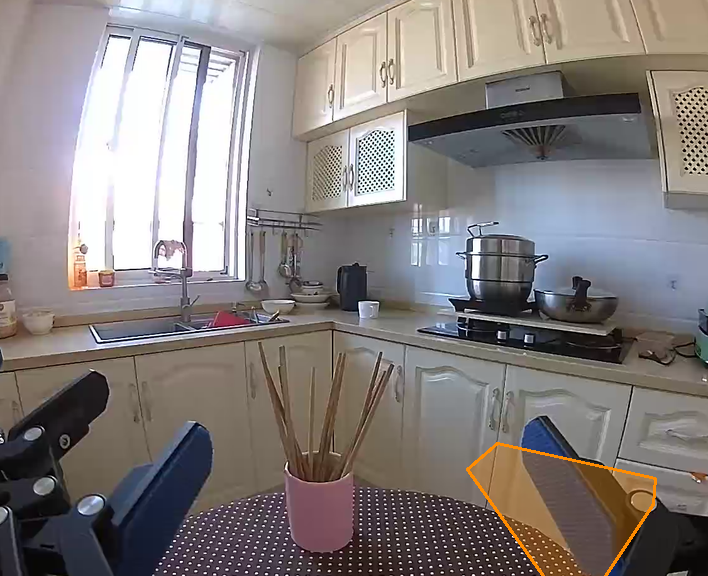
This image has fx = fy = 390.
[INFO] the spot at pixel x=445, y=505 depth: 0.48 metres
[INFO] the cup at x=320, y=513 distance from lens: 0.38 metres
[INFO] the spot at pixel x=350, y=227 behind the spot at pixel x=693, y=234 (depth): 1.37 metres
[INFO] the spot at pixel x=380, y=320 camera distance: 1.68 metres
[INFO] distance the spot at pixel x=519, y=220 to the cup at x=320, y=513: 1.57 metres
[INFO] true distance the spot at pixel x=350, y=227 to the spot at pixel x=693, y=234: 1.90 metres
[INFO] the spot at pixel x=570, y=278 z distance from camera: 1.45 metres
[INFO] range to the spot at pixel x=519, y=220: 1.62 metres
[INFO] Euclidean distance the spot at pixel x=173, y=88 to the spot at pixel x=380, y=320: 1.61 metres
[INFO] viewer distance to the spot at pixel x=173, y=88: 1.69 metres
